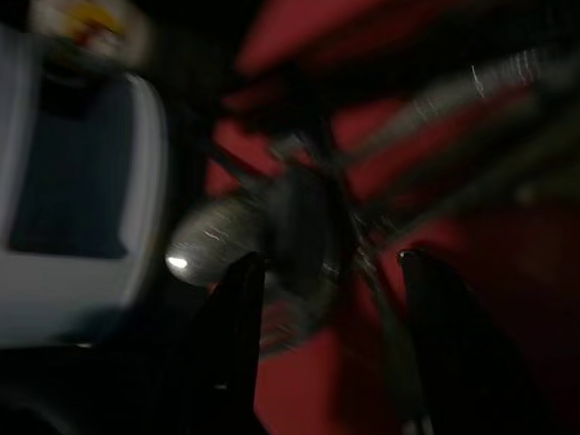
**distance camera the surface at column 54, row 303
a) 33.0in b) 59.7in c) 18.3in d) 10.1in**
d

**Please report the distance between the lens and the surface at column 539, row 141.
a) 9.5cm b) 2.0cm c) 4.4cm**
a

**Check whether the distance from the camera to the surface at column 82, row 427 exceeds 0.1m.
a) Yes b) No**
a

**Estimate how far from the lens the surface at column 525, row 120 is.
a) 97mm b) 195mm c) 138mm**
a

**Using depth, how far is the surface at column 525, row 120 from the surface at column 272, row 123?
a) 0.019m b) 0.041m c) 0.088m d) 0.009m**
c

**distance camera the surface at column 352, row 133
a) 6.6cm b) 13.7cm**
b

